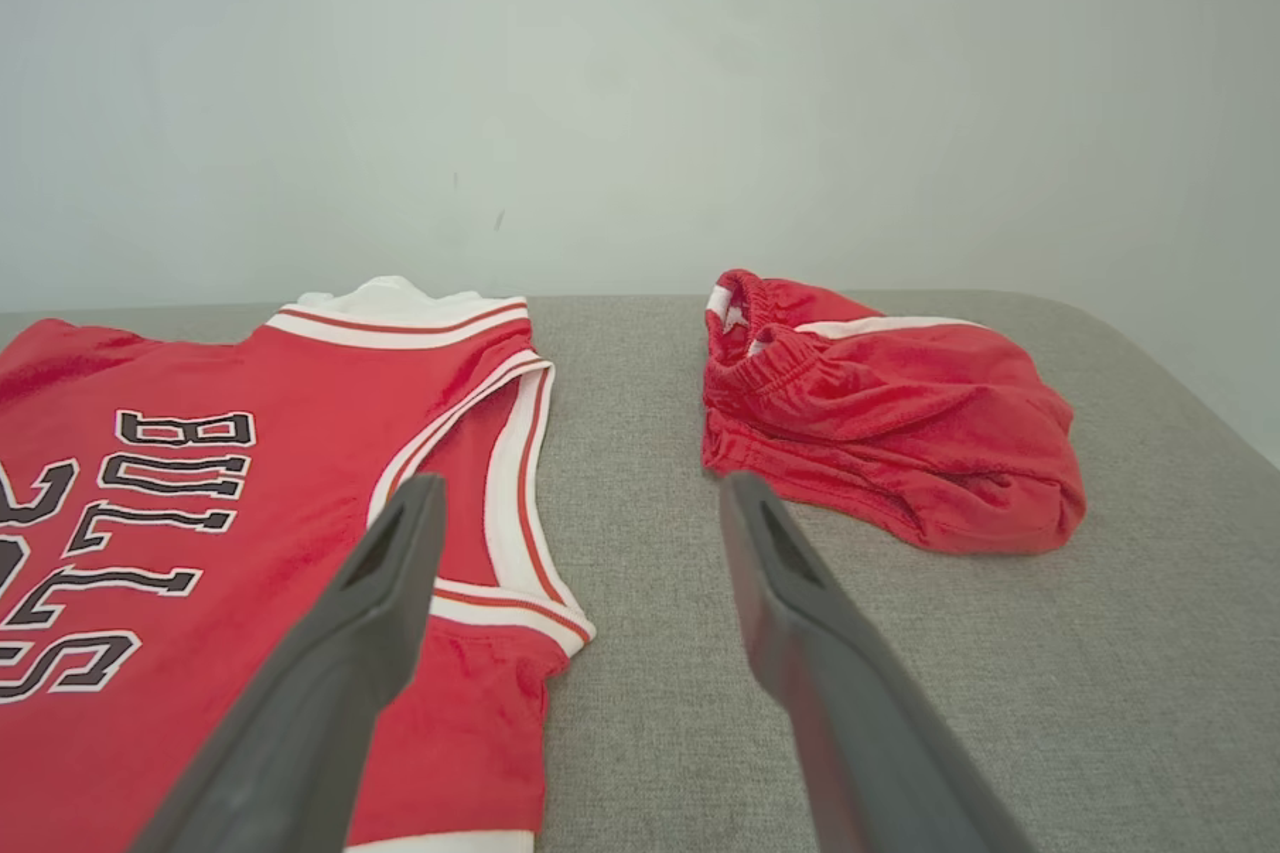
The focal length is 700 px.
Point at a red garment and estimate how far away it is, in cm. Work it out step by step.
Position in the image: (893, 416)
Opposite edges: (705, 379), (1077, 465)
Span in the image = √((1077 − 705)² + (465 − 379)²) = 382 px
Real span ≈ 15.0 cm
Depth = focal length × real span / span in the image = 700 × 15.0 / 382 = 27.5 cm
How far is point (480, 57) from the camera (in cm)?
51.2
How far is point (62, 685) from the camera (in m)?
0.222
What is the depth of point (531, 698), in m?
0.206
